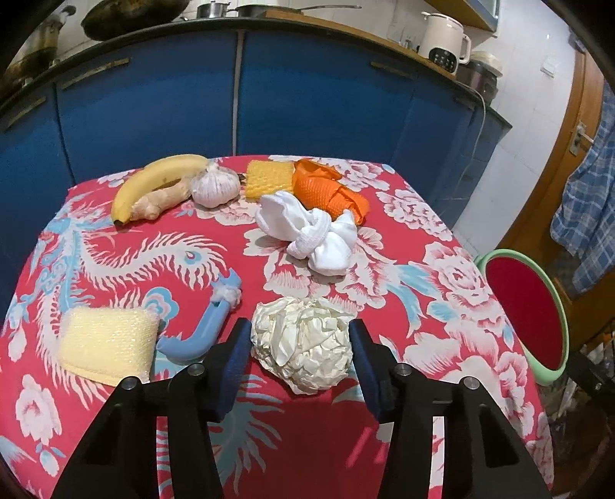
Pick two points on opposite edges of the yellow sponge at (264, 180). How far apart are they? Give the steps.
Physical span ≈ 5.2 cm
Endpoints: (245, 180), (292, 182)
Span in pixels = sqrt((292 - 245)^2 + (182 - 180)^2) = 47 px
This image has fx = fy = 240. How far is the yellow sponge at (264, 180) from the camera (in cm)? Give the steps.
Depth = focal length * physical span / span in pixels = 240 * 5.2 / 47 = 26.6 cm
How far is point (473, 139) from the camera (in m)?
0.703
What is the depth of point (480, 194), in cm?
99.9
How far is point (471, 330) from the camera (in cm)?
17.1
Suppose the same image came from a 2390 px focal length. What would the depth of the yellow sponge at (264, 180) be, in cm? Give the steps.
Depth = focal length * physical span / span in pixels = 2390 * 5.2 / 47 = 264.4 cm
